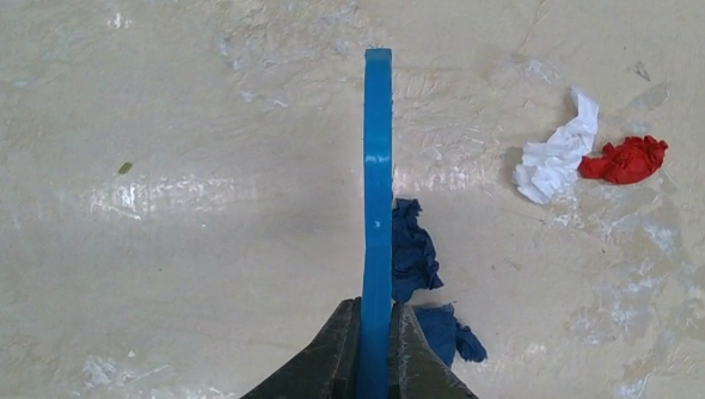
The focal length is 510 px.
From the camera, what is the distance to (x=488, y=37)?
307mm

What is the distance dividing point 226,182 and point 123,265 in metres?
0.071

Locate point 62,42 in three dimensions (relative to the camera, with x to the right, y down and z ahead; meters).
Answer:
(-0.151, -0.082, 0.290)

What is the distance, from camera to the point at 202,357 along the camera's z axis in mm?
290

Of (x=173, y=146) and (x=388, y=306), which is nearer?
(x=388, y=306)

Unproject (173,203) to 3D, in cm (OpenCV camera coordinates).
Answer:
(-9.7, 0.3, 29.2)

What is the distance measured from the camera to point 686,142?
314mm

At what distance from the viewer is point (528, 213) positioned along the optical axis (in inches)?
12.04

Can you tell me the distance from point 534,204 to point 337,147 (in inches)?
4.90

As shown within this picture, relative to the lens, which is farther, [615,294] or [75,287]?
[615,294]

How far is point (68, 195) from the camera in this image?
0.288 m

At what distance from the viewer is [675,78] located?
0.315m

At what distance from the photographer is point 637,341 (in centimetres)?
30.9

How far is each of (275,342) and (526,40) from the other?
0.233 metres

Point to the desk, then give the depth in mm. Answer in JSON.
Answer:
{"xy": [130, 117], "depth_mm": 291}

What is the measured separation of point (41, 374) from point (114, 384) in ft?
0.121

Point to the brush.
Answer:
(375, 176)

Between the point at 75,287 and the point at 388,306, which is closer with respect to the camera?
the point at 388,306

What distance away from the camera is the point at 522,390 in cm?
30.2
